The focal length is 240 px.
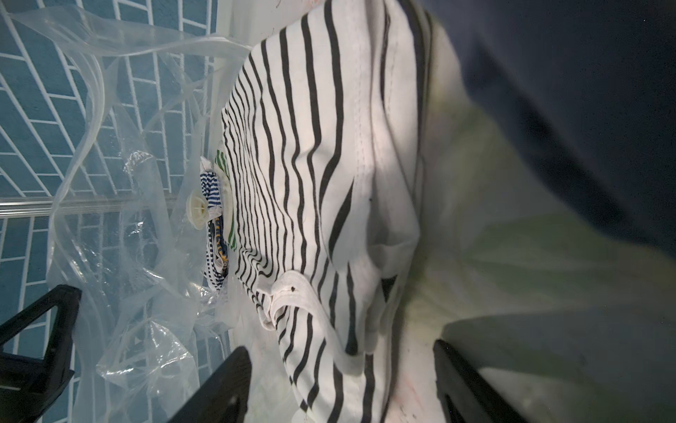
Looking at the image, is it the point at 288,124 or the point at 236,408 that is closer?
the point at 236,408

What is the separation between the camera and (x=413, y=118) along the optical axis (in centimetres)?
8.8

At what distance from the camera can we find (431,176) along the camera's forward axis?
0.304ft

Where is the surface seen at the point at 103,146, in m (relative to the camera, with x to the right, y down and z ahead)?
(-0.540, -0.151, 0.541)

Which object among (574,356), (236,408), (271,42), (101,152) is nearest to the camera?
(574,356)

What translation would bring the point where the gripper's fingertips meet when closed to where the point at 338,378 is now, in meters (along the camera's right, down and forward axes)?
(-0.001, 0.034, 0.038)

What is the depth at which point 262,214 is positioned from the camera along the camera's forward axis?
240 millimetres

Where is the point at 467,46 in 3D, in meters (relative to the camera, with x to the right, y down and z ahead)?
(0.041, -0.050, 0.075)

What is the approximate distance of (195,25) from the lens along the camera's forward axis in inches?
16.45

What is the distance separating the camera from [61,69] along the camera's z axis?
0.402 metres

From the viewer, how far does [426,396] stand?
102 mm

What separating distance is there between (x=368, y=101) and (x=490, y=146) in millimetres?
47

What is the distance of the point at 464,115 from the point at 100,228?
0.880 metres

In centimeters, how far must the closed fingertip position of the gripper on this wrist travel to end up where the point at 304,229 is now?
8.6

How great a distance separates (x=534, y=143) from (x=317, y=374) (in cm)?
15.5

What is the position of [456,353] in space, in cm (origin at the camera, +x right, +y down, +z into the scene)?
(4.2, 4.5, 8.4)

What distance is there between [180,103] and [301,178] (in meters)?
0.542

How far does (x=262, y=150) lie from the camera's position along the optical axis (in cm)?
20.6

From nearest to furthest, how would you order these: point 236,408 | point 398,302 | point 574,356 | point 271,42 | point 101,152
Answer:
point 574,356, point 236,408, point 398,302, point 271,42, point 101,152

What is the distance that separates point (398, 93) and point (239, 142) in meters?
0.233

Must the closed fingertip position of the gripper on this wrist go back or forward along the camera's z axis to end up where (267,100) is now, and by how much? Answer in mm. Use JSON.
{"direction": "forward", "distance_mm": 84}

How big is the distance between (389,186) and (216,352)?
747 mm

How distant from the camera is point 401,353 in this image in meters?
0.113

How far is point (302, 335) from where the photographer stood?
0.172m

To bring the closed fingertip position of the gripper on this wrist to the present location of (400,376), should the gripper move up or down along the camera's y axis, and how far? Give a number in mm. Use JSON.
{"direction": "down", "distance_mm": 21}

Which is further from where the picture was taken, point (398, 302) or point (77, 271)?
point (77, 271)

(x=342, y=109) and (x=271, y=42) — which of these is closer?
(x=342, y=109)
